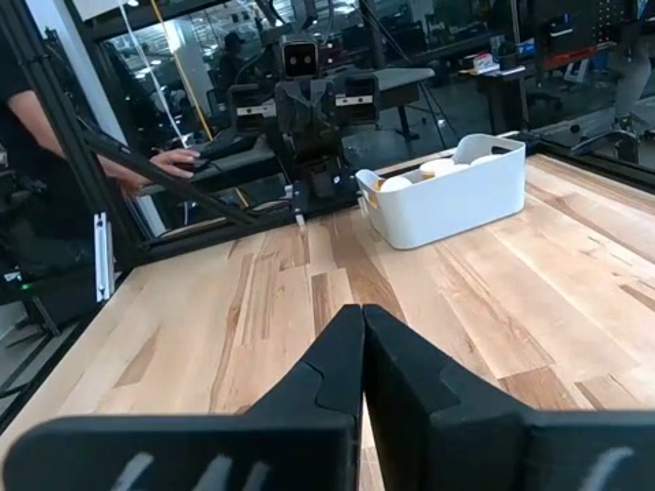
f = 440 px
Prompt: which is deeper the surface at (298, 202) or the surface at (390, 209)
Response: The surface at (298, 202)

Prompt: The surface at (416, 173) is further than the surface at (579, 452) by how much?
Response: 596 millimetres

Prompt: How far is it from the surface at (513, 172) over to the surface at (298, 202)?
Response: 343 millimetres

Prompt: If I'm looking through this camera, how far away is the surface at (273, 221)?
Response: 745 millimetres

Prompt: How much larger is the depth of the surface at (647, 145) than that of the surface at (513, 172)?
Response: 2346 millimetres

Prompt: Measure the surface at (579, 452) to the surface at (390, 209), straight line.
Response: 490 millimetres

